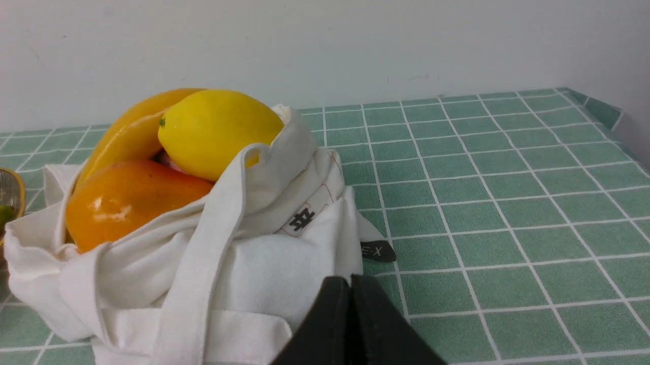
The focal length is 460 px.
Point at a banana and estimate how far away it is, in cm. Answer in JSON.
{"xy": [129, 143], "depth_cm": 29.8}
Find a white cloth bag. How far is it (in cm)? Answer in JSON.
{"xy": [190, 294], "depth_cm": 20.0}
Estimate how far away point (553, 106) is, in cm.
51.4
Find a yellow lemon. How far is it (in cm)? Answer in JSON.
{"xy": [217, 120], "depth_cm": 26.8}
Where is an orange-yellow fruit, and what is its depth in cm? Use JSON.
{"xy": [136, 189], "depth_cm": 26.2}
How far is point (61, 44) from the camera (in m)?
0.506
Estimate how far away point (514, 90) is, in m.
0.556
